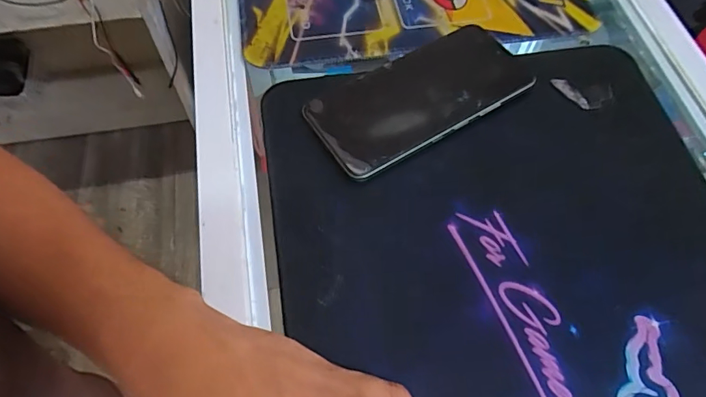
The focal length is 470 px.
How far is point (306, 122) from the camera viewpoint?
336mm

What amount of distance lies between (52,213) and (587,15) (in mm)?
426

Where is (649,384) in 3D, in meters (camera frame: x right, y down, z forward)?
(0.163, 0.103, 0.259)

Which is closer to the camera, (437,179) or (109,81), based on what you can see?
(437,179)

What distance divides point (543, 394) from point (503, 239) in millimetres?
92

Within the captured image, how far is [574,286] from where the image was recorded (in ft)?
0.946

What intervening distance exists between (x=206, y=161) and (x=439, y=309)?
18.1 centimetres

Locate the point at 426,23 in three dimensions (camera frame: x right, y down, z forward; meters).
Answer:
(0.061, -0.146, 0.390)

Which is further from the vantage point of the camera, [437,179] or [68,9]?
[68,9]

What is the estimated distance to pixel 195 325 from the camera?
0.236 metres

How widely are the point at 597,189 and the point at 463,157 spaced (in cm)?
9.6

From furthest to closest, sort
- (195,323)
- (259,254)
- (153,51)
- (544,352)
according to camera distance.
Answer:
(153,51) → (259,254) → (544,352) → (195,323)

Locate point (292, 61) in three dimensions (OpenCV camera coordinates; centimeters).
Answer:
(-4.7, -10.8, 36.9)

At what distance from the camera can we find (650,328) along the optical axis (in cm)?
27.4

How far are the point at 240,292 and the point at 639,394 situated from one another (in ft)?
0.761

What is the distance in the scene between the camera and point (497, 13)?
396mm

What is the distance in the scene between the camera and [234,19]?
0.392 meters

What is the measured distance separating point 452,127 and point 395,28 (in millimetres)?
112

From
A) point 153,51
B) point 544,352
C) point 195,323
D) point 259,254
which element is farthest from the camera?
point 153,51

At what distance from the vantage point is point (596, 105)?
347mm

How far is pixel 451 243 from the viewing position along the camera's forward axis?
0.988 feet

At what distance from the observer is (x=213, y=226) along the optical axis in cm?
30.2
